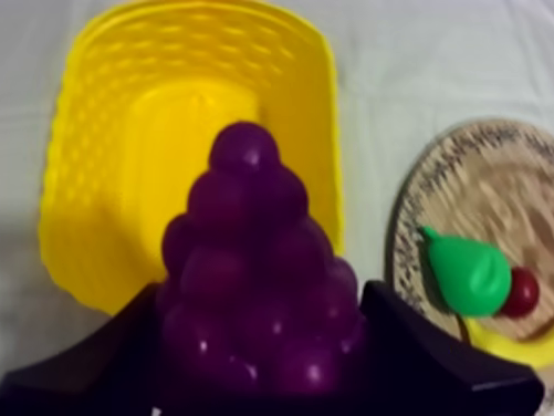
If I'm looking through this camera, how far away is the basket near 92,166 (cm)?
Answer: About 31.8 cm.
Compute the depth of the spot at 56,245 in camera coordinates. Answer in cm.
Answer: About 24.2 cm.
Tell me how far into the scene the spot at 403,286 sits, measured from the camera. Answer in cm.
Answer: About 36.8 cm.
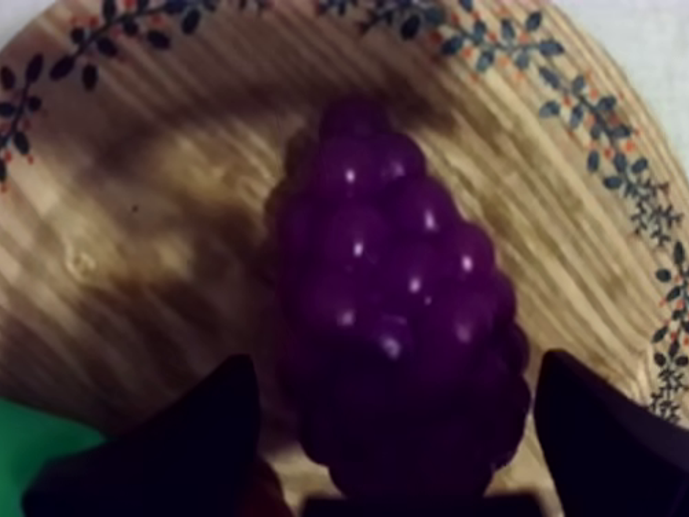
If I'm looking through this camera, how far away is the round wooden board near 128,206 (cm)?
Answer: About 15.7 cm.
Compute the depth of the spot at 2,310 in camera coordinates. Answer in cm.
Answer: About 15.4 cm.
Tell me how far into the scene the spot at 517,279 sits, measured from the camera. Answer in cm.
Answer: About 17.5 cm.
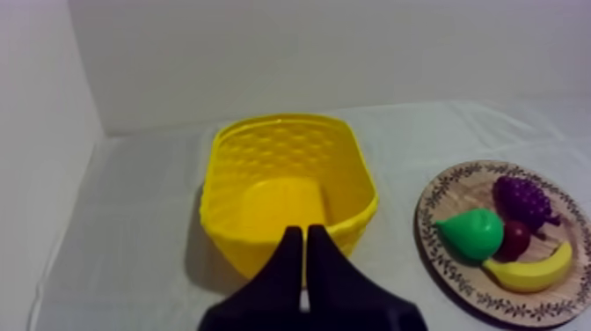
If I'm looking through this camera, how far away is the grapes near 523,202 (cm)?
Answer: About 41.7 cm.
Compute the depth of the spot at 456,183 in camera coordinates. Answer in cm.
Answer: About 51.6 cm.
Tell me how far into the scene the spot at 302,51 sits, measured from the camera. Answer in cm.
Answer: About 64.3 cm.
